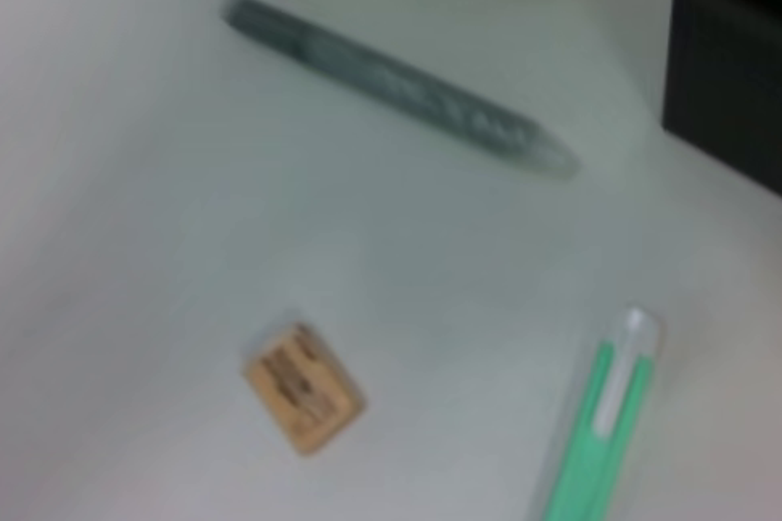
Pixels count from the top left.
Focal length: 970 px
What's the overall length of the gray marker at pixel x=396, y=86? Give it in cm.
12.8 centimeters
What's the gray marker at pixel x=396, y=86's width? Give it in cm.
1.4 centimeters
